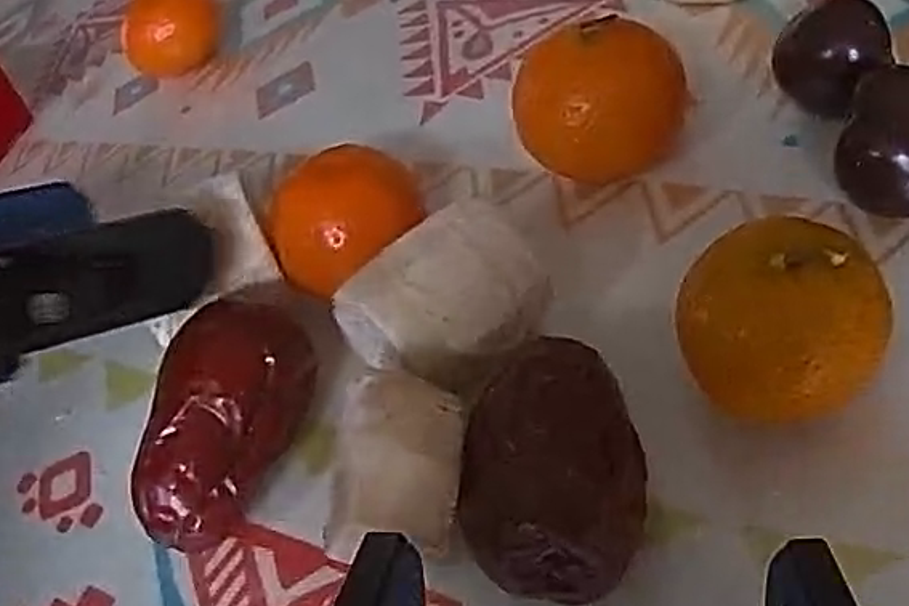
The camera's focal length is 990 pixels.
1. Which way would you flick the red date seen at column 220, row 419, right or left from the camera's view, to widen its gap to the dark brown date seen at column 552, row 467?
left
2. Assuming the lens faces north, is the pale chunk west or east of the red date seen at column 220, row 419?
east
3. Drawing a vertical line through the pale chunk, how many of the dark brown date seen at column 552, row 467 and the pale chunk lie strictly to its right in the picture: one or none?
one
